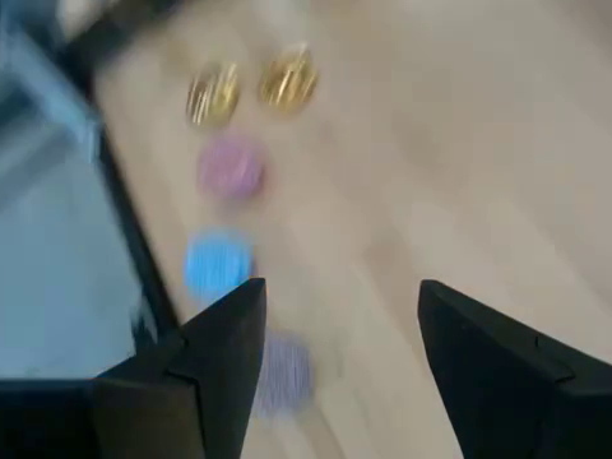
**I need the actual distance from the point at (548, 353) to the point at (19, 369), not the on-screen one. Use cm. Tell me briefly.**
The distance of the point at (548, 353) from the point at (19, 369) is about 56.4 centimeters.

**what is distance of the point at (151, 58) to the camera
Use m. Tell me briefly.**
In camera coordinates, the point at (151, 58) has a depth of 0.531 meters.

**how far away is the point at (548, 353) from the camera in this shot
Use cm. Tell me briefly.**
The distance from the camera to the point at (548, 353) is 6.7 centimeters.

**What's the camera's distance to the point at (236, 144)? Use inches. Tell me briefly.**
The point at (236, 144) sits 16.0 inches from the camera.

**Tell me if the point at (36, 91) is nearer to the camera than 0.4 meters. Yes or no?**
No

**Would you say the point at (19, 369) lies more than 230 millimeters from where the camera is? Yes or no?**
Yes

